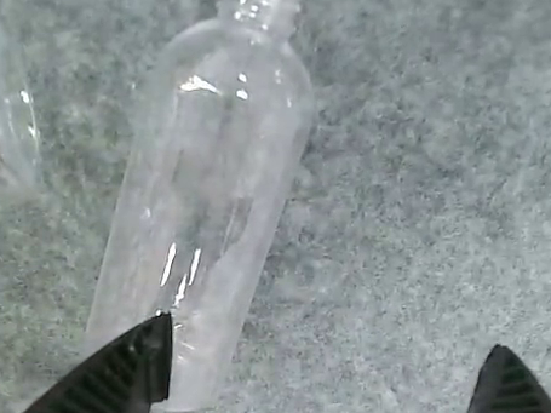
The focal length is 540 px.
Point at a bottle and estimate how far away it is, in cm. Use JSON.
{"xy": [225, 113], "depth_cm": 15.9}
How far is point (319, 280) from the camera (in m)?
0.183
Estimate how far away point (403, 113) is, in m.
0.170
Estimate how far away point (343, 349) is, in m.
0.193
